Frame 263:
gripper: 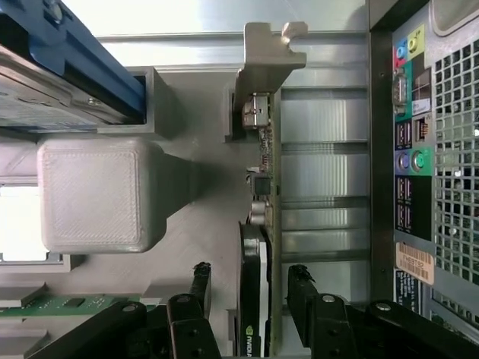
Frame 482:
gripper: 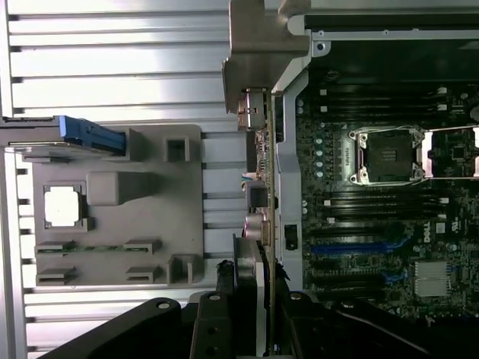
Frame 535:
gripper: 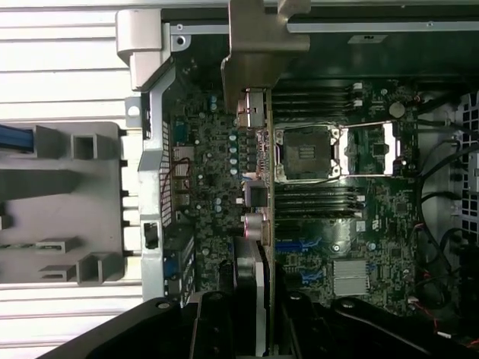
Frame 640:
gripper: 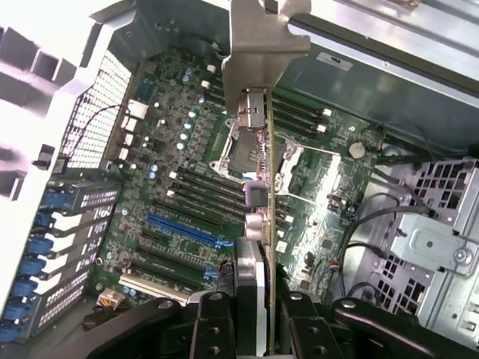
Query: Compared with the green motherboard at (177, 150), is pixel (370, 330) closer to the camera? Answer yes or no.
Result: yes
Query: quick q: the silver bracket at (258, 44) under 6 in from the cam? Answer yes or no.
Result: yes
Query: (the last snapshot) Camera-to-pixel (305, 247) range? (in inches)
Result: approx. 14.7 in
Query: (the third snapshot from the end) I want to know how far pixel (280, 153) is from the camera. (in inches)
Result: approx. 9.5 in
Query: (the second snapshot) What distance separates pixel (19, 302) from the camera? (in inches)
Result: approx. 15.5 in
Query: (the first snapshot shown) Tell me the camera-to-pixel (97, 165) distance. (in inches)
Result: approx. 2.7 in
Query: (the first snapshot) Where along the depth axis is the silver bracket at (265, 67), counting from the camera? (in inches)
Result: approx. 3.7 in
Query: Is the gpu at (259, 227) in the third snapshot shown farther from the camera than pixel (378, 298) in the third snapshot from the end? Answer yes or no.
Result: no
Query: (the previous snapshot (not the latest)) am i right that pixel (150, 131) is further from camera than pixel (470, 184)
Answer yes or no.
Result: no
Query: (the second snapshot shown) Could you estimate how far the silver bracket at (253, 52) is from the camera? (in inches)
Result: approx. 3.8 in
